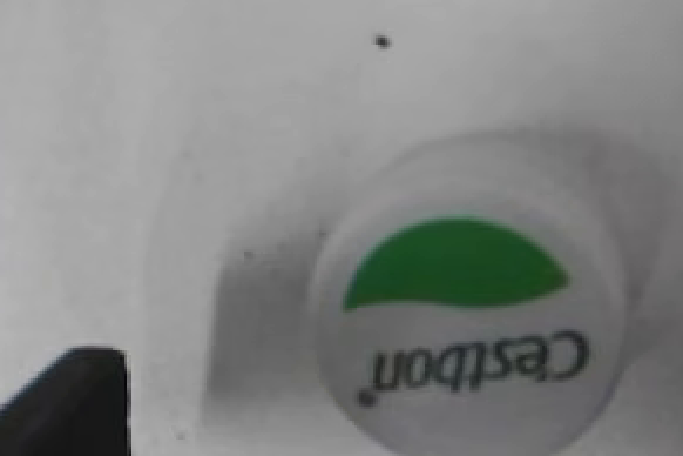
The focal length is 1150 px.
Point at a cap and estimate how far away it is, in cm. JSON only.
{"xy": [472, 299], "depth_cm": 11.0}
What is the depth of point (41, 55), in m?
0.12
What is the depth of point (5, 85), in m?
0.12
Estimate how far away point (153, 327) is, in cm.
12.6
